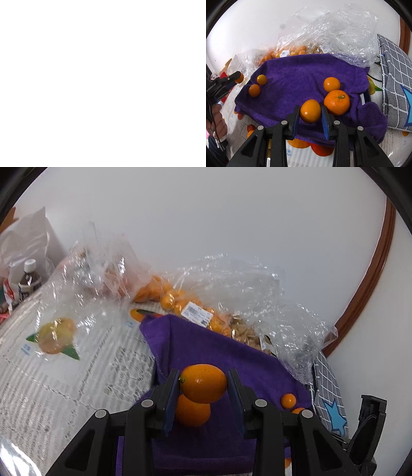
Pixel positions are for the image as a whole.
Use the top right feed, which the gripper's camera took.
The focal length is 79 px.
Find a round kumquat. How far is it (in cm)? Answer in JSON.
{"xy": [310, 111], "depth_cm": 10.1}
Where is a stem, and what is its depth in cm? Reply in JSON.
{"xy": [341, 97], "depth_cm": 11.0}
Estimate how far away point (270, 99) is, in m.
0.179
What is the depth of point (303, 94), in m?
0.169
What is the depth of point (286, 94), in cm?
18.1
